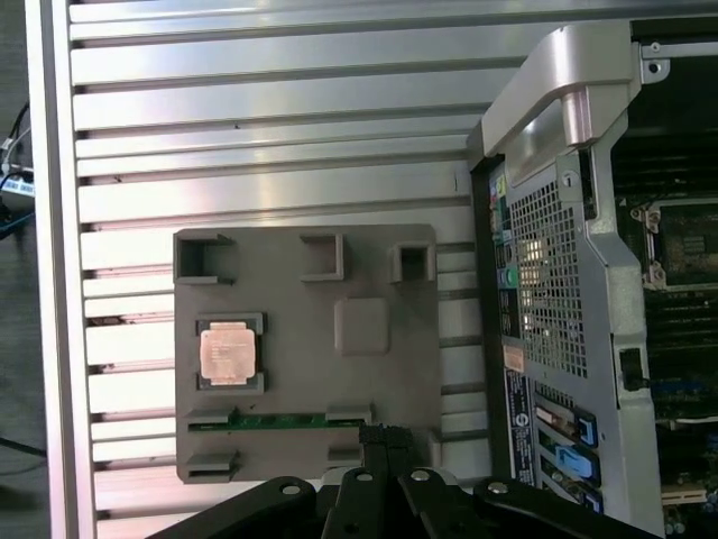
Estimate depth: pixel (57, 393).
14 in.
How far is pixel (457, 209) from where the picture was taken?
15 in.
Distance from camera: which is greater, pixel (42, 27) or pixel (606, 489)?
Pixel (42, 27).
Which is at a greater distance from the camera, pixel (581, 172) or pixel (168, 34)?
Pixel (168, 34).
